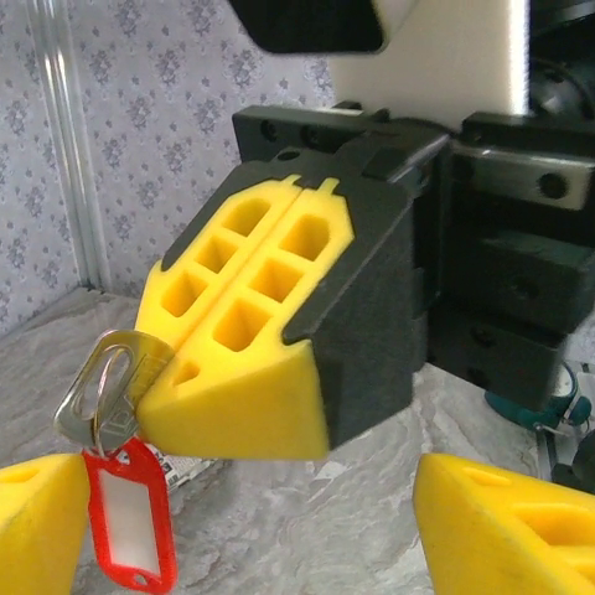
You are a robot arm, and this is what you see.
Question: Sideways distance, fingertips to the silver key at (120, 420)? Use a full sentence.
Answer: To be in line with the silver key at (120, 420), the fingertips should slide 2.6 cm to the left.

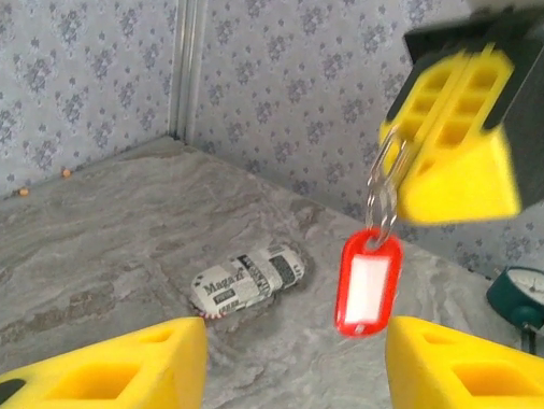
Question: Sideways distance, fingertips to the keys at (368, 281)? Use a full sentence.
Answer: To be in line with the keys at (368, 281), the fingertips should slide 2.6 cm to the right.

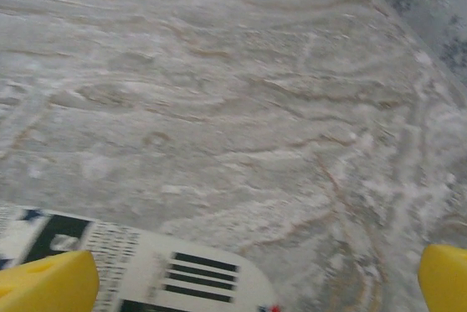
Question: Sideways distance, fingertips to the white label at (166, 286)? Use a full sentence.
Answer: To be in line with the white label at (166, 286), the fingertips should slide 3.0 cm to the left.

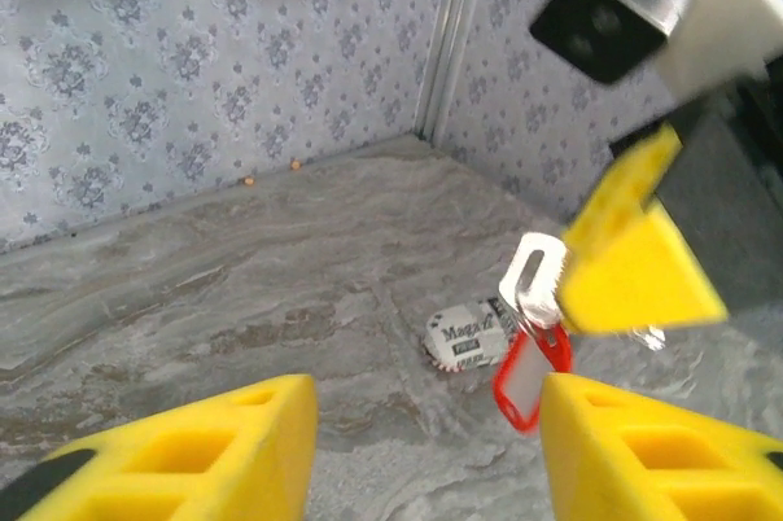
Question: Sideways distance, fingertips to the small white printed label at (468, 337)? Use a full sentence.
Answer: To be in line with the small white printed label at (468, 337), the fingertips should slide 3.9 cm to the right.

